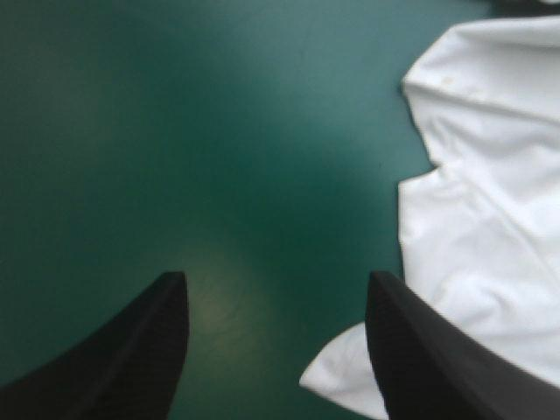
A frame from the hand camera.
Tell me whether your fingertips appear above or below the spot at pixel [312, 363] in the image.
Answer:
above
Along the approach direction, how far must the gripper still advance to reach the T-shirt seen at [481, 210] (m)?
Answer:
0.132 m
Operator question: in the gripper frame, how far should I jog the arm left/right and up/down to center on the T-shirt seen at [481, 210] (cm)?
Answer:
12.0 cm to the right / 3.1 cm down
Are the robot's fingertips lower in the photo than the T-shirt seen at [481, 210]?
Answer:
yes
